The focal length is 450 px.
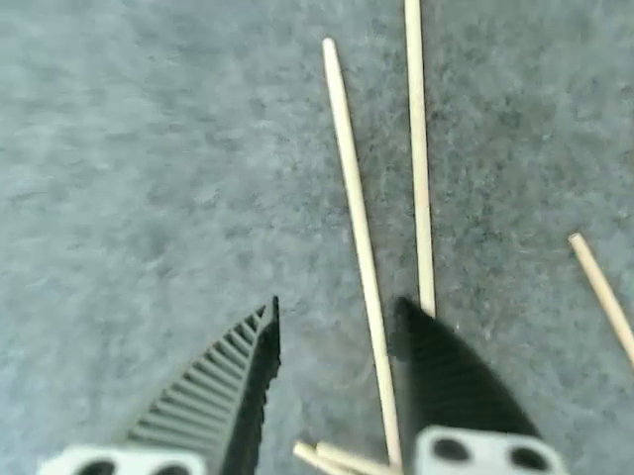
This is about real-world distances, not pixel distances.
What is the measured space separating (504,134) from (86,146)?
164mm

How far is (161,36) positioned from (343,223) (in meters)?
0.099

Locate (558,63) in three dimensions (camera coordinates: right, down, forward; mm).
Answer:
(98, -70, 180)

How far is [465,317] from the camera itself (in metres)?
0.190

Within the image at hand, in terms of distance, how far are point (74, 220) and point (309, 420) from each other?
125 millimetres

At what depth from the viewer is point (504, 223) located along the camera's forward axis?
0.186 metres

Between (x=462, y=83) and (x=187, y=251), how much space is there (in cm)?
12.8

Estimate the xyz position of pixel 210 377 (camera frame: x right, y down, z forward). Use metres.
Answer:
(-0.022, 0.029, 0.094)

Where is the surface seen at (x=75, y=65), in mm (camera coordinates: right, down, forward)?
(-90, -65, 168)

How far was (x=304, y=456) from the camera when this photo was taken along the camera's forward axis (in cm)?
19.1

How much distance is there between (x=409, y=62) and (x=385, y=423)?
14.9 cm

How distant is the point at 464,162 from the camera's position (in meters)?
0.182

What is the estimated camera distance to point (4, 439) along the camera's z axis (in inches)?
7.29

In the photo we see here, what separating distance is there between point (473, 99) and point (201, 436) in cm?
15.9

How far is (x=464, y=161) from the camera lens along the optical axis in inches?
7.17

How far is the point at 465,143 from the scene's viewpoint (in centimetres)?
18.1

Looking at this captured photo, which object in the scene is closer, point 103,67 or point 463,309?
point 103,67

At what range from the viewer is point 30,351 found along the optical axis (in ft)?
0.592

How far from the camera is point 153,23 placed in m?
0.168
